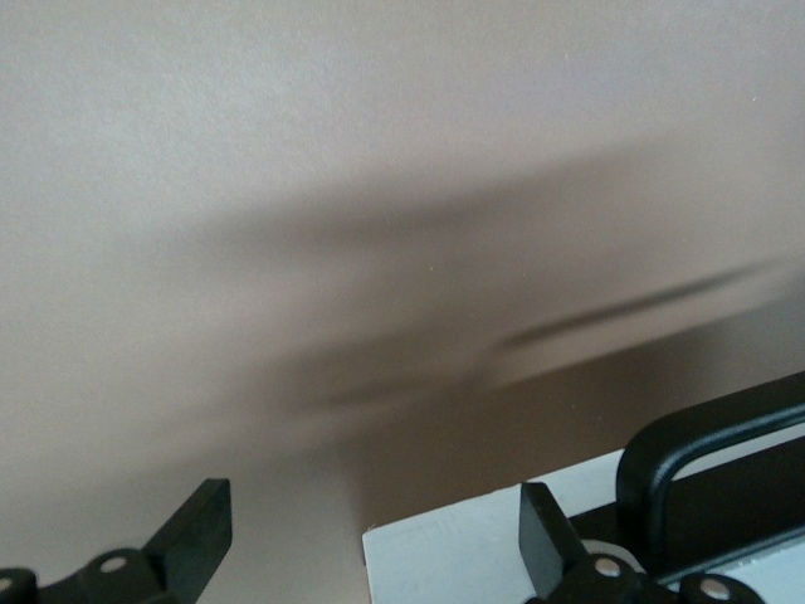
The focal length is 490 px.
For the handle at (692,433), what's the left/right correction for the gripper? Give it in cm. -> right 9.5
